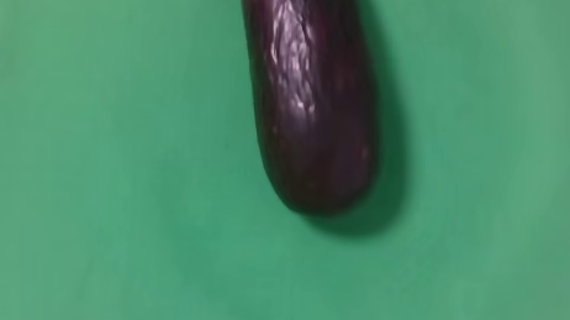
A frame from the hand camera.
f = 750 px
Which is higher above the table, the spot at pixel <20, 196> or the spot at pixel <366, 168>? The spot at pixel <366, 168>.
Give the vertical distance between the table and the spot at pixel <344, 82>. Roughly 4.5 cm.
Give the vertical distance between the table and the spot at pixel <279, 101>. Roughly 4.3 cm.
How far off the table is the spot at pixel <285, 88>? Roughly 4.5 cm.
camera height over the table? Roughly 29.4 cm.
